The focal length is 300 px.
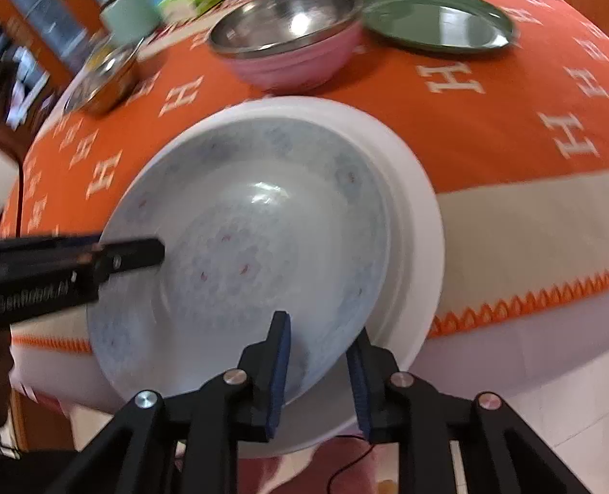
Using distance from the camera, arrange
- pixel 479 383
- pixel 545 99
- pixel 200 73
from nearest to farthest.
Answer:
pixel 479 383 → pixel 545 99 → pixel 200 73

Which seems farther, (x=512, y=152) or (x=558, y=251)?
(x=512, y=152)

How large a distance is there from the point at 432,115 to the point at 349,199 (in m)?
0.103

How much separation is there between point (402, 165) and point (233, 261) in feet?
0.347

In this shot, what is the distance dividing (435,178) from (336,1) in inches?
6.55

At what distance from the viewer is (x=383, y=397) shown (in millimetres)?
71

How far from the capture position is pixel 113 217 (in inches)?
6.71

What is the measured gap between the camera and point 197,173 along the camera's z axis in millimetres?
183

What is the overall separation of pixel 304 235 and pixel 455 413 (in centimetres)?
11.1

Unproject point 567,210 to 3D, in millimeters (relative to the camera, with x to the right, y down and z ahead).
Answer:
(163, -23, 128)

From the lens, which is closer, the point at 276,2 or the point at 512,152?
the point at 512,152

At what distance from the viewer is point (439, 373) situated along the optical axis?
12.4cm

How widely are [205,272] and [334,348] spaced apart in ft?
0.303

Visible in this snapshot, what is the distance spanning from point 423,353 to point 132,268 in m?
0.158

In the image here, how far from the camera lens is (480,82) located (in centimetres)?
18.0

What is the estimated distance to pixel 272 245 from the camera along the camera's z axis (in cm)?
15.7

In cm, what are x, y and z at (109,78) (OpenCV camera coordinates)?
(-24.9, -21.1, 26.6)

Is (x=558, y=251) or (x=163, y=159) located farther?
(x=163, y=159)

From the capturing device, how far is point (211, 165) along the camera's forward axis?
0.595 ft

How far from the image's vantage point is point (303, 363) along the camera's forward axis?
0.116 meters

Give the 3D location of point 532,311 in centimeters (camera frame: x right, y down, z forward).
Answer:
(11.8, 3.4, 11.8)

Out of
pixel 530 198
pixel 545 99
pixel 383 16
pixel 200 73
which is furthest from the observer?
pixel 200 73

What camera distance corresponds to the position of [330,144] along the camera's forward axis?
0.484 ft
